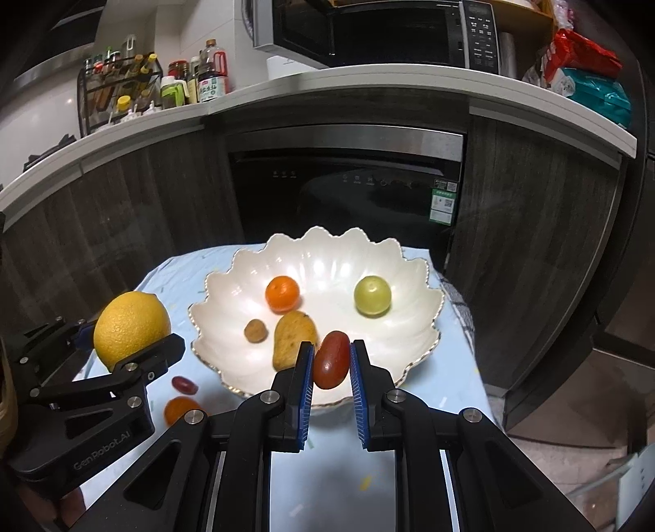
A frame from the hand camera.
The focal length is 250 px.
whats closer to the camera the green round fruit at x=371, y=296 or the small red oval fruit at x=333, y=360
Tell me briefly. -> The small red oval fruit, by the look of it.
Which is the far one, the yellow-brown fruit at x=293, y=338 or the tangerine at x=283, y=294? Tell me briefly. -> The more distant is the tangerine.
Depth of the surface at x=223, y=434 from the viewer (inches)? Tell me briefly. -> The depth is 2.4 inches.
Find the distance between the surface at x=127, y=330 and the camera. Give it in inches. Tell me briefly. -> Roughly 4.2 inches from the viewpoint.
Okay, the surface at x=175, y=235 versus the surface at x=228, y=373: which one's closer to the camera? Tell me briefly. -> That would be the surface at x=228, y=373.
